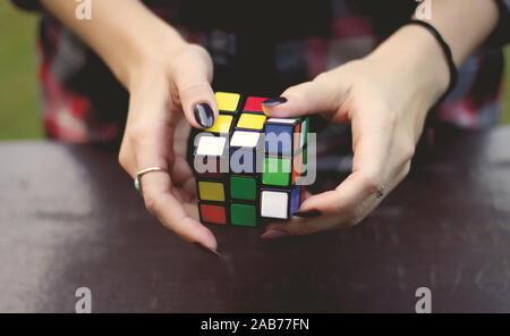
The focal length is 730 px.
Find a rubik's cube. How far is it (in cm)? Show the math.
Location: (249, 164)
Opposite edges: (239, 225), (258, 98)
Size in the image = sqrt((258 - 239)^2 + (225 - 98)^2) = 128 px
Real size: about 7.7 cm
Distance = focal length * real size / size in the image = 730 * 7.7 / 128 = 43.9 cm
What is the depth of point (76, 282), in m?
0.497
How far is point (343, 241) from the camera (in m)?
0.529
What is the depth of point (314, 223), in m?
0.457
